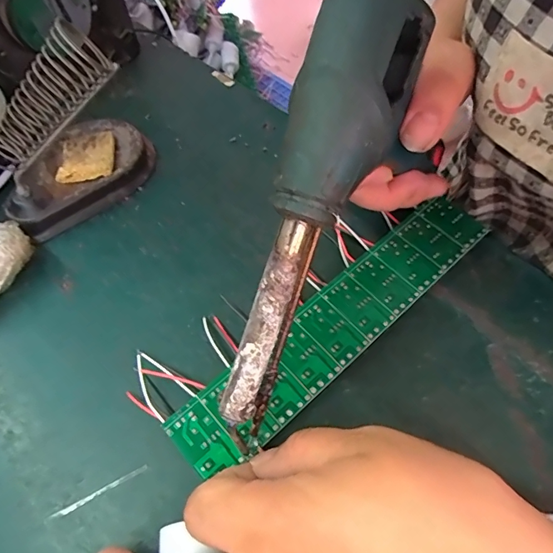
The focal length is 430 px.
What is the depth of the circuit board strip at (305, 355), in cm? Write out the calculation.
Edge pixels: (184, 458), (469, 217)
Physical size ≈ 19.3 cm
Size in the image = √((469 − 184)² + (458 − 217)²) = 373 px
Distance = focal length × physical size ÷ size in the image = 430 × 19.3 ÷ 373 = 22.2 cm
